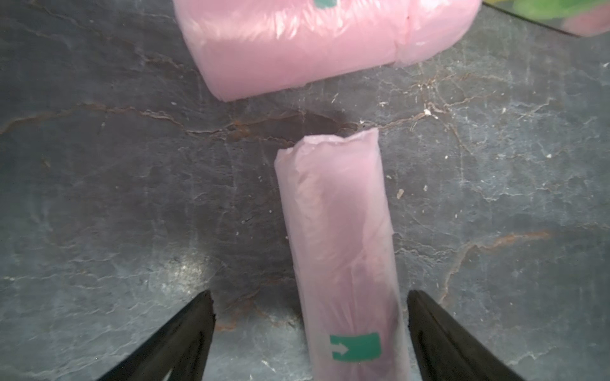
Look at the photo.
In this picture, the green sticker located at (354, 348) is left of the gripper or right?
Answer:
right
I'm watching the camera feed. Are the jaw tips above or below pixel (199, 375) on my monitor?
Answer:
above
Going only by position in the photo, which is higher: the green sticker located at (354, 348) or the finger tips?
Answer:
the finger tips
